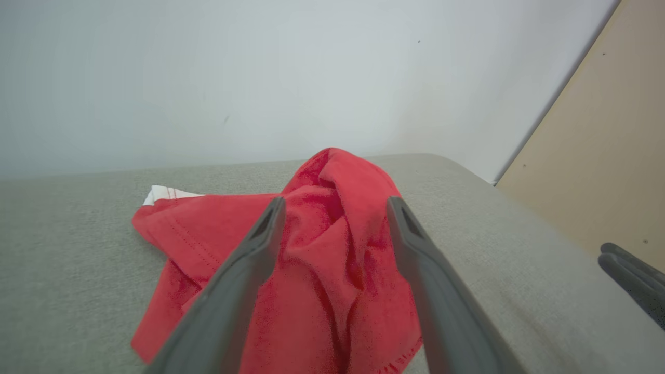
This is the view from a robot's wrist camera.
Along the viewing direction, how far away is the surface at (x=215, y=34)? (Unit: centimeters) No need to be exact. 37 cm
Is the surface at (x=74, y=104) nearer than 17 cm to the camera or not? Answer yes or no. No
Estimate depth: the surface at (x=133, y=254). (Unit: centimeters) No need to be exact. 18 cm
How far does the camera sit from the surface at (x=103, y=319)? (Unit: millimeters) 144 mm
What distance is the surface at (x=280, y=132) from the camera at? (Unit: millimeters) 515 mm
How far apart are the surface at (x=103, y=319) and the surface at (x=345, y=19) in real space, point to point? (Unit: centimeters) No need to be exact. 52 cm
